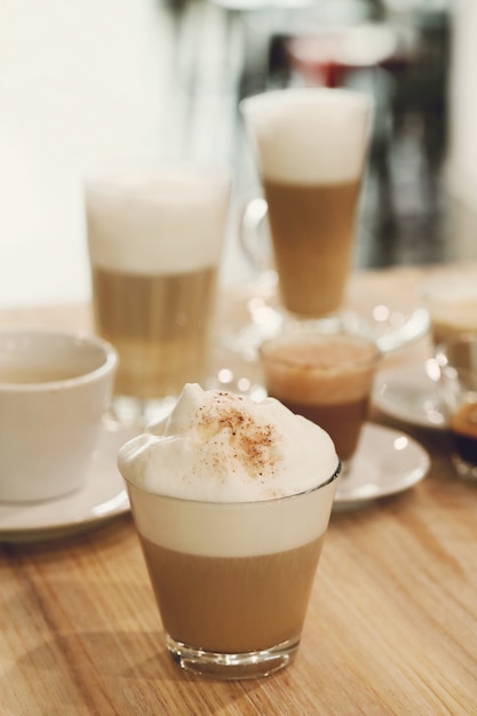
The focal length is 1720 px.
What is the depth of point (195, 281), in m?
0.952
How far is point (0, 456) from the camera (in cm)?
78.5
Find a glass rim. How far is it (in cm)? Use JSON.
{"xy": [239, 502], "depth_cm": 63.9}
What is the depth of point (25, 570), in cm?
75.8
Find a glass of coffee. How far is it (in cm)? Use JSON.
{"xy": [231, 527], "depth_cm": 64.4}
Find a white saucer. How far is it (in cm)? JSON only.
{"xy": [381, 467], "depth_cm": 85.0}
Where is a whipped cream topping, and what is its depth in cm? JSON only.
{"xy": [228, 451], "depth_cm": 65.4}
